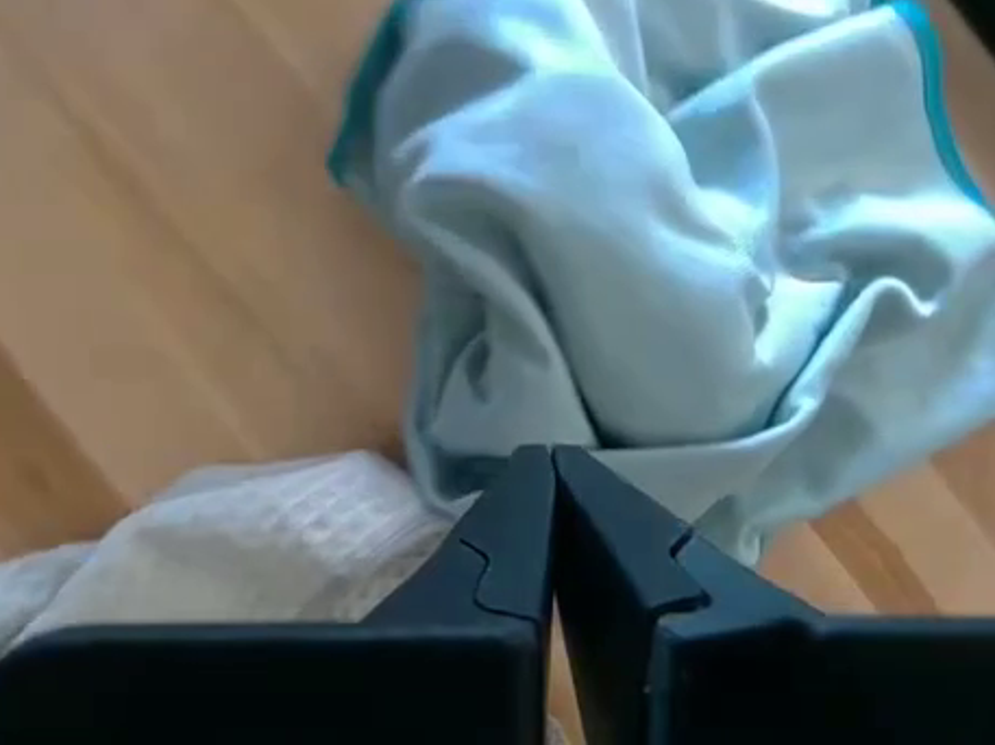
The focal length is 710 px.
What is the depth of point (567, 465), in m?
0.095
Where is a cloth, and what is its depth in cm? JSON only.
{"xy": [647, 153], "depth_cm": 16.6}
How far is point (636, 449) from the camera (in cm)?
17.8
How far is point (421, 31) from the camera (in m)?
0.190
